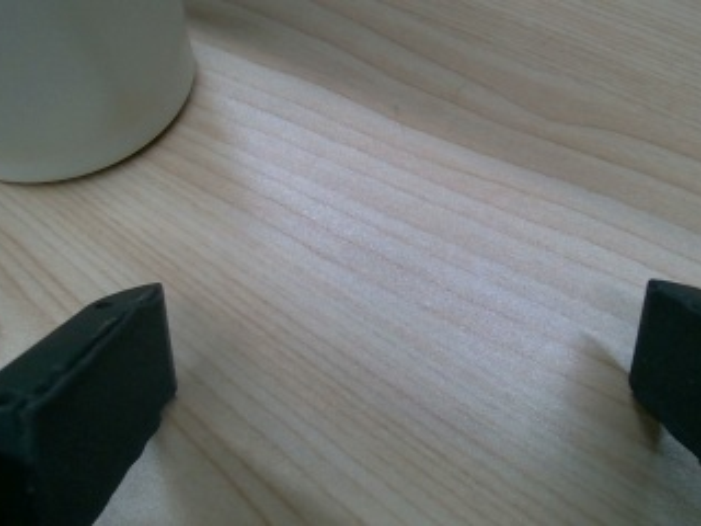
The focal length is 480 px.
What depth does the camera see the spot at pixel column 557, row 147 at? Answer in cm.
About 12.4 centimeters.
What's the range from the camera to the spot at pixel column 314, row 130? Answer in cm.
About 12.8 centimeters.
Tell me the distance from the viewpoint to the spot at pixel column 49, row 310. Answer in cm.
About 10.6 centimeters.
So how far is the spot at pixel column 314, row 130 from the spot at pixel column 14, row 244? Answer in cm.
About 7.8 centimeters.
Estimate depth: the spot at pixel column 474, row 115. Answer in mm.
About 129 millimeters.
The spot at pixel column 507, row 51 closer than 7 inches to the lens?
Yes.
